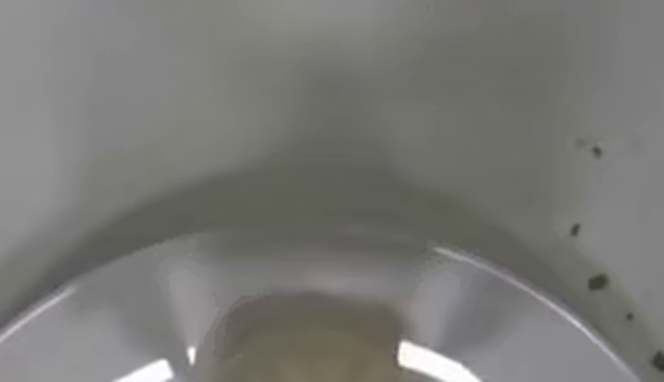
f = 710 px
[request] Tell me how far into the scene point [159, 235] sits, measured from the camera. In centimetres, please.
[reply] Roughly 25.6 cm from the viewpoint.
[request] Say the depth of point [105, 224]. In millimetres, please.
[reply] About 253 mm from the camera.
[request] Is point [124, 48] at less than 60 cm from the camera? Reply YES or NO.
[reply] YES
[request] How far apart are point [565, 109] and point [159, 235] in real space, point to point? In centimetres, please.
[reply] The distance is about 16.1 cm.
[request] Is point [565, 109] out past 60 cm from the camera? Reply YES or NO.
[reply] NO
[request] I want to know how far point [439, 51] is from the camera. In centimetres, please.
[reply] Looks like 27.8 cm.
